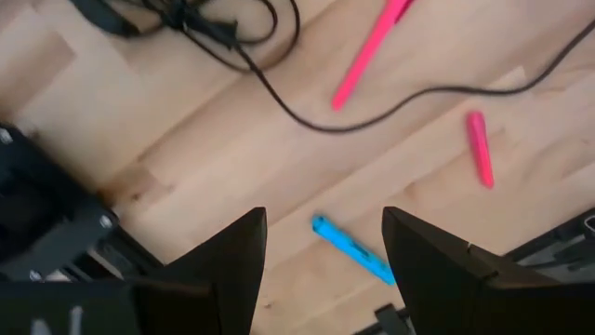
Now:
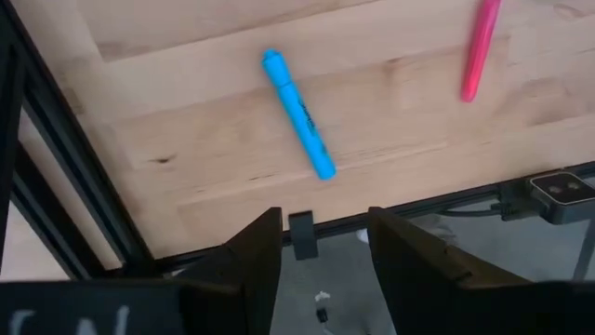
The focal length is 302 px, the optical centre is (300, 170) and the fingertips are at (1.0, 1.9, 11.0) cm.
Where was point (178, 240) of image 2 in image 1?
out of view
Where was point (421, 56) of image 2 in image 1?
[433, 172]
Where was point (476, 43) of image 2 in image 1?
[476, 145]
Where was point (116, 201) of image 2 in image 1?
out of view
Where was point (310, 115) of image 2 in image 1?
[362, 249]
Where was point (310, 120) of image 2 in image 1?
[364, 252]
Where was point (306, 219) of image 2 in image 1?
[389, 310]
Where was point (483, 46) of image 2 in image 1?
[483, 145]
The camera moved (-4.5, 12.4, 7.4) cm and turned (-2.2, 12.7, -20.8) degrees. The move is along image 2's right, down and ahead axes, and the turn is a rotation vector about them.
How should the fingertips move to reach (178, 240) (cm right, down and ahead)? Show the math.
Same point in image 1: out of view, so can't triangulate
Depth by eye ≈ 32.0 cm
Right of the camera = (x − centre x) × depth / focal length = (178 − 300) × 32.0 / 302 = -12.9 cm
Down from the camera = (y − centre y) × depth / focal length = (240 − 170) × 32.0 / 302 = 7.4 cm
From the fingertips = (right, down, depth) − fingertips = (-12.9, 7.4, 32.0) − (1.0, 1.9, 11.0) = (-13.9, 5.5, 21.0) cm
Between the fingers? no
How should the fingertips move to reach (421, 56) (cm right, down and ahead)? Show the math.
Same point in image 1: (433, 172)
Lens distortion: small
Without the rotation = (433, 172) rotated by (2.2, -12.7, 20.8) degrees = (354, 193)
Parallax in y = 193 − 56 = 137 px
Pixels from centre = 193 − 170 = 23 px
Depth = (focal length × move down − pixels from centre × move ahead) / parallax = (302 × 12.4 − 23 × 7.4) / 137 = (3744.8 − 170.2) / 137 = 3574.6 / 137 = 26.1 cm
Right of the camera ≈ 10.6 cm
Down from the camera ≈ -9.9 cm
From the fingertips = (right, down, depth) − fingertips = (10.6, -9.9, 26.1) − (1.0, 1.9, 11.0) = (9.6, -11.8, 15.1) cm
Between the fingers? no
